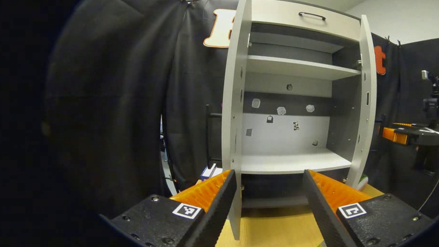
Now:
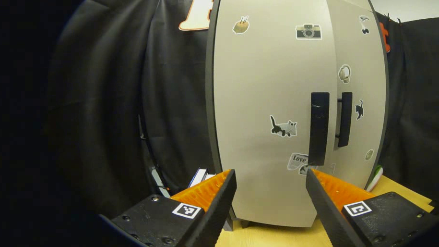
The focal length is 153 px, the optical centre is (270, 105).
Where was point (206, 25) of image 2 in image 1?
[227, 44]
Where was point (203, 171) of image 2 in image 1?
[213, 165]
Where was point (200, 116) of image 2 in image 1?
[215, 119]
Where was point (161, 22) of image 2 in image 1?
[187, 35]
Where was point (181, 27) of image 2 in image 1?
[205, 43]
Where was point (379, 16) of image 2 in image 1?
[378, 40]
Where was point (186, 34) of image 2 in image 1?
[209, 49]
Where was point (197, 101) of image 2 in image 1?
[214, 107]
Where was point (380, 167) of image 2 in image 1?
[365, 175]
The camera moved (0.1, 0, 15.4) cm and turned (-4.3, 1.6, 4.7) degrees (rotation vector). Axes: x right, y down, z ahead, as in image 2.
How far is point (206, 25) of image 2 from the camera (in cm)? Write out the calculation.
Same point in image 1: (227, 44)
Lens distortion: too large to triangulate
Estimated depth ≈ 57.1 cm
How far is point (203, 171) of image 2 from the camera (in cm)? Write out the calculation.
Same point in image 1: (213, 165)
Lens distortion: too large to triangulate
Estimated depth ≈ 52.1 cm
